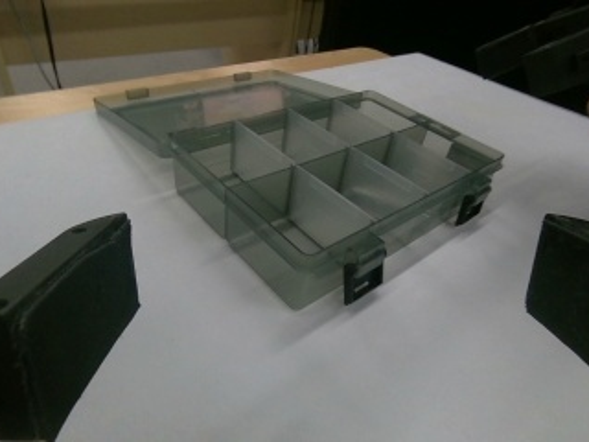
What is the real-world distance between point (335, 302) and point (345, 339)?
23 millimetres

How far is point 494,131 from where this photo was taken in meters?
0.43

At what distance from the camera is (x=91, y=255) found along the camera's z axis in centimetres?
7.2

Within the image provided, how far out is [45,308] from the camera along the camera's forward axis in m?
0.06

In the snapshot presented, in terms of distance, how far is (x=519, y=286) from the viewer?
245 millimetres

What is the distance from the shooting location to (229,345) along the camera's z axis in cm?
18.7

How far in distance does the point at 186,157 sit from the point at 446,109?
339 mm

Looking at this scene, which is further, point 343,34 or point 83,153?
point 343,34

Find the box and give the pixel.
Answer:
(332, 175)

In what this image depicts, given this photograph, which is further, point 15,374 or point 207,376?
point 207,376

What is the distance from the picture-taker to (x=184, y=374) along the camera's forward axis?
0.566ft

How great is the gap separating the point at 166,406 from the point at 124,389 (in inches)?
0.77

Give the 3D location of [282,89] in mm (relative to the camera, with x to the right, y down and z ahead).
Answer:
(-13, -140, 426)

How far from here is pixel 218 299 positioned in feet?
0.68

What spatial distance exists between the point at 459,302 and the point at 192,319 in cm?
14.7

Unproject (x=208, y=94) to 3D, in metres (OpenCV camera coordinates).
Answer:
(-0.084, -0.125, 0.393)

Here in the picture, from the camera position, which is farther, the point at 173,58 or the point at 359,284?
the point at 173,58

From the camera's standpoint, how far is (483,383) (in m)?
0.19
